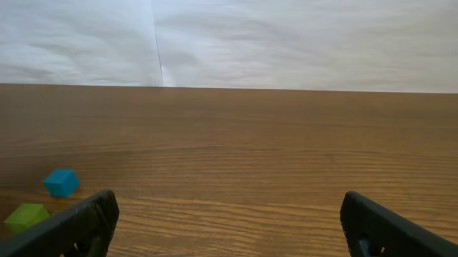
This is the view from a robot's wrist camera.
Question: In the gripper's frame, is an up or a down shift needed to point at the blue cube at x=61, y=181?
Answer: down

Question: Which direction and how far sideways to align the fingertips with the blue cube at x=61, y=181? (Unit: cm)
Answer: left: 22.6

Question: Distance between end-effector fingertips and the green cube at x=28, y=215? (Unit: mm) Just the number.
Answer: 286

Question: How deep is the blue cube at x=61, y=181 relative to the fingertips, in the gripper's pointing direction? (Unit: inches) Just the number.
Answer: 6.5

